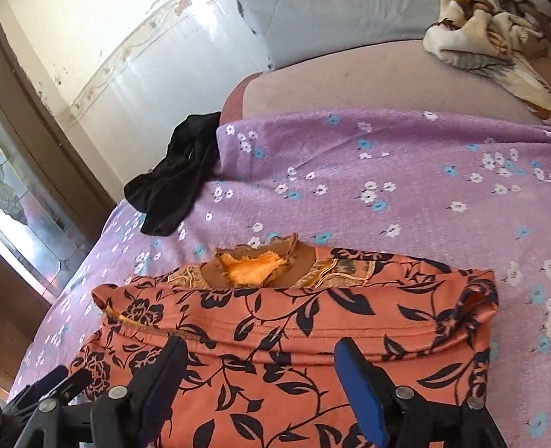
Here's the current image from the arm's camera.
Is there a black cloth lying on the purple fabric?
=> Yes, toward the upper left
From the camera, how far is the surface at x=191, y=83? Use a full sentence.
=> The distance from the camera to the surface at x=191, y=83 is 30.1 in.
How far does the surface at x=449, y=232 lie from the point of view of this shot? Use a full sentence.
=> In this image, the depth of the surface at x=449, y=232 is roughly 10.1 in.
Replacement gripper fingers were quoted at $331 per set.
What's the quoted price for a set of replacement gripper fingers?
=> The quoted price is $331 per set.
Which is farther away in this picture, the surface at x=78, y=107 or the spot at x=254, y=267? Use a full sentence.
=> From the camera's viewpoint, the farther of the surface at x=78, y=107 and the spot at x=254, y=267 is the surface at x=78, y=107.
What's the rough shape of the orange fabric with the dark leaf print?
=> Roughly rectangular, folded over at the top
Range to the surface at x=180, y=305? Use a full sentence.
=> In camera coordinates, the surface at x=180, y=305 has a depth of 10.1 in.
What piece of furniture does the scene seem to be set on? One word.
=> Sofa
